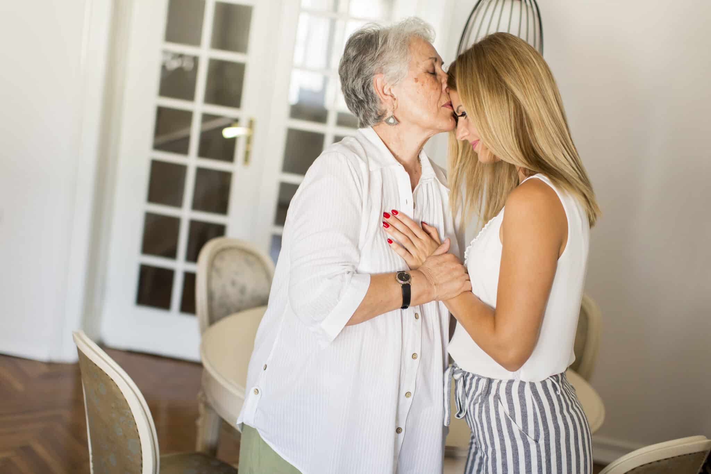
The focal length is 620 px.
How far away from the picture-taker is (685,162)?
3.14 meters

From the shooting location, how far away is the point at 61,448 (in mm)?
2727

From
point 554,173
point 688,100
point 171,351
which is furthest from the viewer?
point 171,351

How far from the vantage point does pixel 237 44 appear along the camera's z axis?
3.65 meters

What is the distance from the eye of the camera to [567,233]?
127 centimetres

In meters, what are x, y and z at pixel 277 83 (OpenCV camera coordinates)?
(-0.45, -0.89, 3.61)

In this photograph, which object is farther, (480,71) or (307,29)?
(307,29)

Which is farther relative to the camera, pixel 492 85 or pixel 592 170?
pixel 592 170

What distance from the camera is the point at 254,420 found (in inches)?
57.1

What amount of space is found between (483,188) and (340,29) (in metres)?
2.17

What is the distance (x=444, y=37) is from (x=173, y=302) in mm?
2250

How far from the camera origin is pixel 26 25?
10.9 ft

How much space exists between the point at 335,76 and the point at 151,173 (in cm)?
126

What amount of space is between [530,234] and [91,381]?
3.38ft

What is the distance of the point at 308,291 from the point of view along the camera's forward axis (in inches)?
50.6

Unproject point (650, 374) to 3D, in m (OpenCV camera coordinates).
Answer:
(1.58, 0.74, 3.32)

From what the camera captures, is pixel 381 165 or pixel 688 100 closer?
pixel 381 165

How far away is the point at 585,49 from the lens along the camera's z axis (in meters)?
3.17

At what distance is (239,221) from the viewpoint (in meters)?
3.77

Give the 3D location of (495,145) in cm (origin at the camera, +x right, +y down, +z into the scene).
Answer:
(31, -20, 137)

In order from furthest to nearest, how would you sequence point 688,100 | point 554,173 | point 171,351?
point 171,351
point 688,100
point 554,173

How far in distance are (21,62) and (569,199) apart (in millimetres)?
3187

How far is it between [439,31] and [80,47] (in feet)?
6.34
